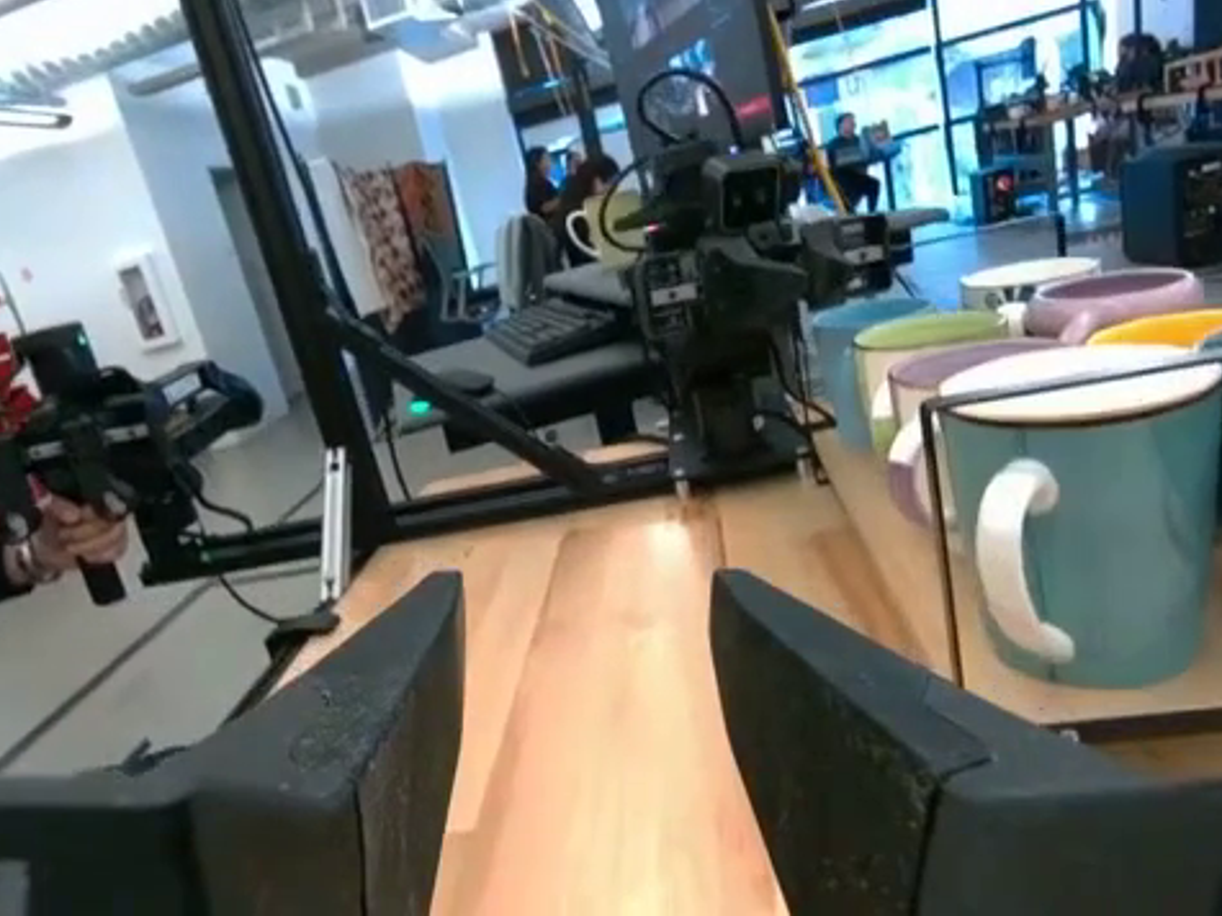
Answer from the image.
is the blue mug at x=1081, y=464 thinner than 6.1 cm across -> No.
What's the 3D distance the white handle at x=1020, y=495 to the blue mug at x=1081, y=464 (cm)? -> Straight line: 2.3 cm.
